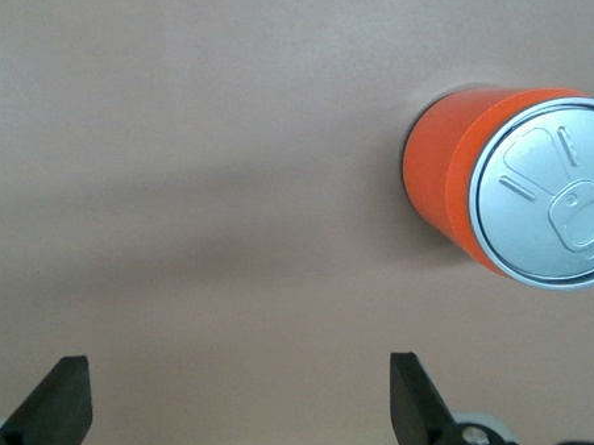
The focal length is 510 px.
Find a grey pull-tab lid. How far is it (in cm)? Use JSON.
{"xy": [568, 183], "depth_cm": 42.4}
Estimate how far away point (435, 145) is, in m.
0.510
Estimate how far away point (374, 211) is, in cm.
63.1
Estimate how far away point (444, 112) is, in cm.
54.1
